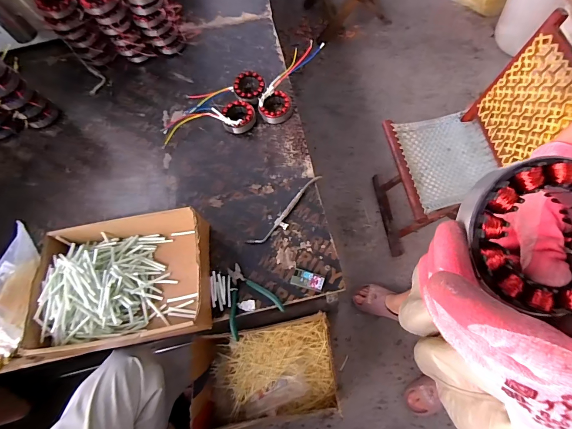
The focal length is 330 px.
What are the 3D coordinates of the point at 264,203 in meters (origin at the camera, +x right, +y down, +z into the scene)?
(-0.047, -0.025, 0.781)

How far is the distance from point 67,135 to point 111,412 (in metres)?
0.713

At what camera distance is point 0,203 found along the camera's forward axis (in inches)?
34.97

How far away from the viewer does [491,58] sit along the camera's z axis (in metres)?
1.516

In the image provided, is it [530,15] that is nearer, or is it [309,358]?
[309,358]

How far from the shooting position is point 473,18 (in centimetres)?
162.4

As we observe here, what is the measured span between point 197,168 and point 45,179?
1.315 ft

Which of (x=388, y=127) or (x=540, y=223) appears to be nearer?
(x=540, y=223)

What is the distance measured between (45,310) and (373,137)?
4.309 feet

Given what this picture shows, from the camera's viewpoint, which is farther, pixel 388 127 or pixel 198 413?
pixel 388 127

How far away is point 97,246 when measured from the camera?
2.433ft

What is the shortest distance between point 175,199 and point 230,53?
1.631 ft

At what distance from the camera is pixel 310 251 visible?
0.714 meters

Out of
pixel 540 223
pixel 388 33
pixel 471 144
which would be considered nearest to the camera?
pixel 540 223

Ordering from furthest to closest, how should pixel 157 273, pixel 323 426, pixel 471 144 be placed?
pixel 323 426 → pixel 471 144 → pixel 157 273

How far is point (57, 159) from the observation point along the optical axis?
0.941 meters

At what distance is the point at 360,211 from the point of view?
1329 mm

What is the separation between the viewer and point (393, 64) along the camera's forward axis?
1.596 metres

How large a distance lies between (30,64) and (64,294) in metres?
0.840

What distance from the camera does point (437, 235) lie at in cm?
17.6

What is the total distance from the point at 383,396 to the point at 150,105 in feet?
3.873

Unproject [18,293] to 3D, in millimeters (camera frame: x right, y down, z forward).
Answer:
(-528, 159, 721)

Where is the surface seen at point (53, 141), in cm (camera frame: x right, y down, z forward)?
(-62.7, -19.9, 97.3)
